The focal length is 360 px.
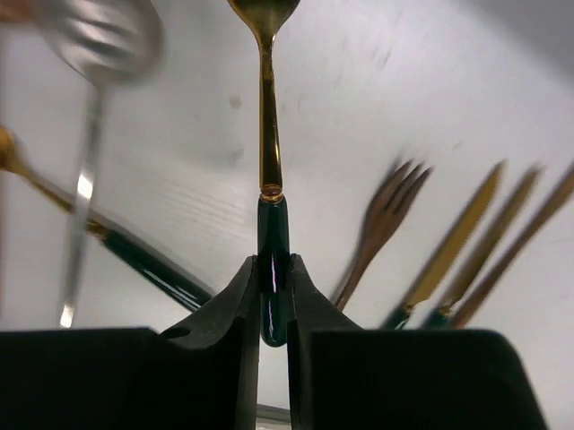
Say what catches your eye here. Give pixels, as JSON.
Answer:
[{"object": "gold spoon", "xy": [267, 134]}]

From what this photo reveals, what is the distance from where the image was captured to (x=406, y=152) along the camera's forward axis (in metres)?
0.20

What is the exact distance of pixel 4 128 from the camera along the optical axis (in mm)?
166

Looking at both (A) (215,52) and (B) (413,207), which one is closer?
(A) (215,52)

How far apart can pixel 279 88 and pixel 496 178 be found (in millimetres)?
145

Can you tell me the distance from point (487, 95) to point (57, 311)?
0.28 meters

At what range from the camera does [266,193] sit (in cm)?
12.9

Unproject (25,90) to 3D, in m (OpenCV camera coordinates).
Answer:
(-0.120, -0.058, 0.160)

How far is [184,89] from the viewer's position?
16.9 centimetres

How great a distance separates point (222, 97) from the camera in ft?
0.57

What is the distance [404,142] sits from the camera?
19.8 centimetres

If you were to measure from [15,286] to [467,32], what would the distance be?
0.28m

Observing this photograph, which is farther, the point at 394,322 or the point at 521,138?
the point at 394,322

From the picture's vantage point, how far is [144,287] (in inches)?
8.53

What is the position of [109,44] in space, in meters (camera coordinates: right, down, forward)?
(-0.080, -0.077, 0.156)

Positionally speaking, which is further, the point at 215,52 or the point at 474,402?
the point at 215,52

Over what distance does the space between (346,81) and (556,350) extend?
0.991 feet

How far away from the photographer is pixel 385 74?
18.0cm
